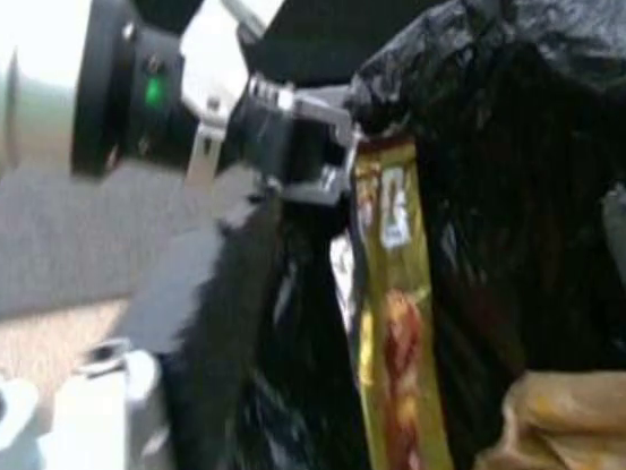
The camera depth at pixel x=36, y=84 is 24.5 centimeters.
Pixel x=331, y=61 lies at roughly 75.8 centimeters from the camera.
The Euclidean distance from pixel x=142, y=127 to pixel x=157, y=222 measures 48.0 centimeters.
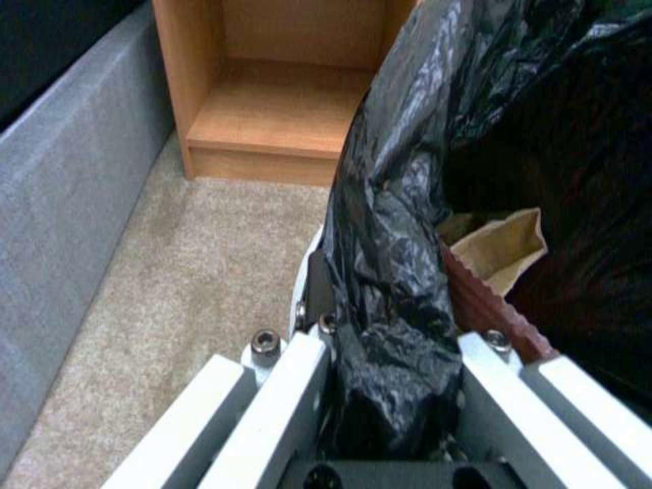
The camera depth at pixel x=555, y=305 is 21.4 centimeters.
Pixel x=387, y=322 lies at roughly 8.7 centimeters from the camera.
The Euclidean distance from pixel x=94, y=434 to pixel x=203, y=399 measures 39.8 centimeters.
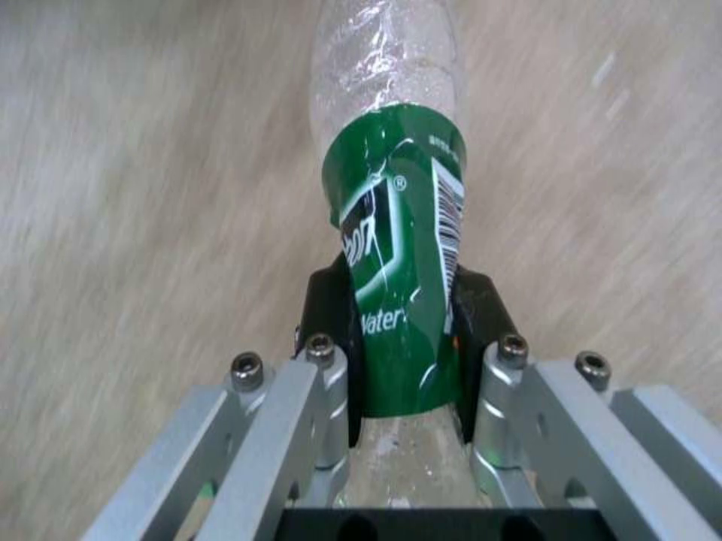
The camera depth at pixel x=402, y=68 is 11.5 centimeters.
Pixel x=604, y=290 lies at roughly 25.9 centimeters from the camera.
The Euclidean distance from pixel x=402, y=68 to pixel x=129, y=238 measures 21.7 centimeters.
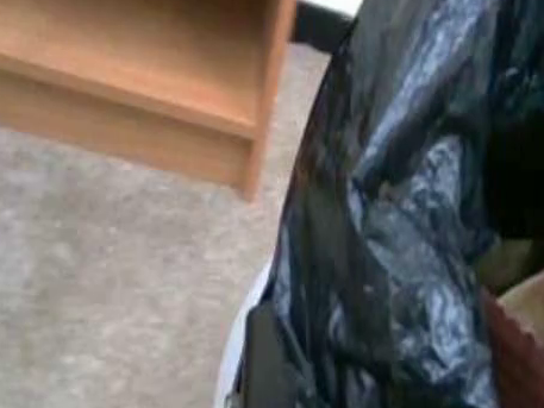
The camera depth at pixel x=211, y=339 is 49.4 centimeters.
Pixel x=6, y=107 lies at roughly 58.8 centimeters from the camera.
The Euclidean distance from pixel x=167, y=357 to pixel x=50, y=299 measures 10.3 centimeters.
